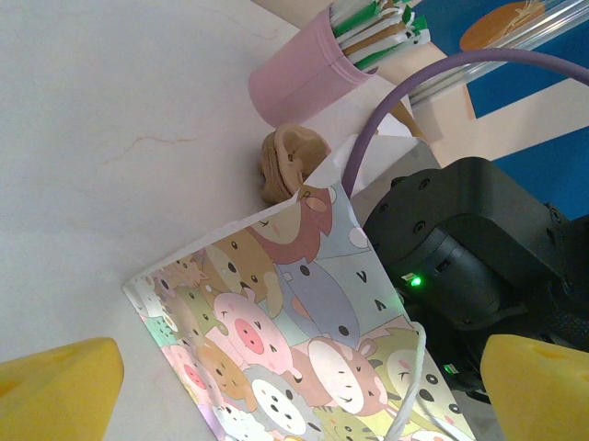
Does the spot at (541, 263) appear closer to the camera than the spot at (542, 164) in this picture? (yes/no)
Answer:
Yes
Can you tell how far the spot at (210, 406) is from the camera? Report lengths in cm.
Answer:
Roughly 33.3 cm
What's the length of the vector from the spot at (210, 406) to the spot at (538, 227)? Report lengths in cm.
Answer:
Roughly 30.8 cm
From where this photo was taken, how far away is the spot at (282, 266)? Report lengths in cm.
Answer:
Roughly 18.2 cm
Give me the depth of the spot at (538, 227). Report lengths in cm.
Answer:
Roughly 15.2 cm
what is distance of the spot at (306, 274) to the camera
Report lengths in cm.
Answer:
Roughly 17.5 cm
